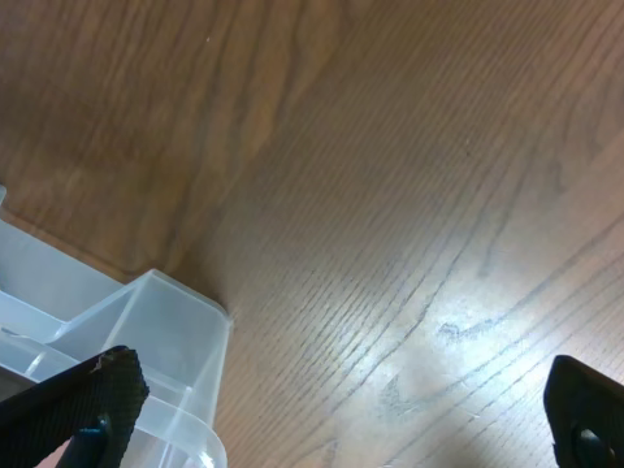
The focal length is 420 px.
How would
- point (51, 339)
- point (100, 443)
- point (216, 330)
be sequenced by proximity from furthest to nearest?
point (216, 330)
point (51, 339)
point (100, 443)

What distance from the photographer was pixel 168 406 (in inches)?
6.92

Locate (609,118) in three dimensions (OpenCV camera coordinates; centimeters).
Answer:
(19.6, -7.6, 26.4)

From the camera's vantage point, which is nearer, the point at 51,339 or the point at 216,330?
the point at 51,339

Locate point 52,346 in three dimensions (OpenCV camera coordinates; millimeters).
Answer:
(-106, 46, 180)

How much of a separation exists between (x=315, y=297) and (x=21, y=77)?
22.9 cm

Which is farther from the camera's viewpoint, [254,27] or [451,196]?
[451,196]

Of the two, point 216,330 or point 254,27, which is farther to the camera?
point 216,330

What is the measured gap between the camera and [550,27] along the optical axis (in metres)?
0.249

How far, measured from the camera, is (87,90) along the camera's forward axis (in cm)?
26.5

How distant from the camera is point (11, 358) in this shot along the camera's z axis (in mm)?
168

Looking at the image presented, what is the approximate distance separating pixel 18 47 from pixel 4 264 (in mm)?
141

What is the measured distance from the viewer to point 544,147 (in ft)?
0.884

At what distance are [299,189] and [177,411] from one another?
153 mm

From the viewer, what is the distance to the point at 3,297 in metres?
0.186

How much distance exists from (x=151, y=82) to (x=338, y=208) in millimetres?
140

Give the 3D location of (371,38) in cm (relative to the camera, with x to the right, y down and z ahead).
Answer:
(3.6, -11.9, 25.3)

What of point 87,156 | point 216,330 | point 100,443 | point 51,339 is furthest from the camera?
point 216,330

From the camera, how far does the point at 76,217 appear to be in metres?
0.288

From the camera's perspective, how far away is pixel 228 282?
0.300 metres

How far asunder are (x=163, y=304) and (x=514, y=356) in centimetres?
26.3

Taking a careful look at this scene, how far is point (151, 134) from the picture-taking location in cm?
27.2

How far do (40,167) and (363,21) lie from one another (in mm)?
223
